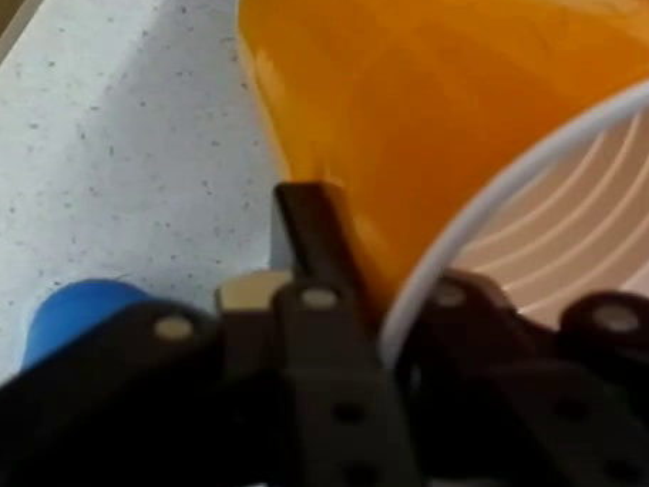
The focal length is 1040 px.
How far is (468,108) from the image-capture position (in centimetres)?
13.6

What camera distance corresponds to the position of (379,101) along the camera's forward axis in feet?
0.500

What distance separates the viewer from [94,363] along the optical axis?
4.46 inches

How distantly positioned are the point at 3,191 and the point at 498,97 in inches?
11.83

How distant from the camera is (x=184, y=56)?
37.9 centimetres

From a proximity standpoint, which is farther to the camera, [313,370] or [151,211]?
[151,211]

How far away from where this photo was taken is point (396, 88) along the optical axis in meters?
0.150

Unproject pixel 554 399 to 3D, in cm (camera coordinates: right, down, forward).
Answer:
(2.1, 1.5, 10.7)

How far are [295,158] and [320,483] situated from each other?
97 mm

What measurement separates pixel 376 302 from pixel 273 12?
87 mm

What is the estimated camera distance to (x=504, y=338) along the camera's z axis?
12.6cm

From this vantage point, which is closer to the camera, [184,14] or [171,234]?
[184,14]

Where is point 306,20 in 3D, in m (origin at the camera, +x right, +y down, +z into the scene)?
(-0.003, -0.040, 0.188)

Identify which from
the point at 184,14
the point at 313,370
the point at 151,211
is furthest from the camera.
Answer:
the point at 151,211

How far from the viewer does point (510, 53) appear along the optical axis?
139 millimetres

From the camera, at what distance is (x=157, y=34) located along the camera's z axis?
1.223 ft

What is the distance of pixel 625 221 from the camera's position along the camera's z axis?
0.688 ft

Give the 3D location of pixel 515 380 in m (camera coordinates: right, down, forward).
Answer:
(0.018, 0.013, 0.109)

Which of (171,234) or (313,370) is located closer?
(313,370)

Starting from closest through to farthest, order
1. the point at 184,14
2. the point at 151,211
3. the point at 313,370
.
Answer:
1. the point at 313,370
2. the point at 184,14
3. the point at 151,211

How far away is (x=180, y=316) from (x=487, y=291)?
4.0cm

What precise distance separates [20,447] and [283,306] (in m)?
0.040

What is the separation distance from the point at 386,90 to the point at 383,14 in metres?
0.021
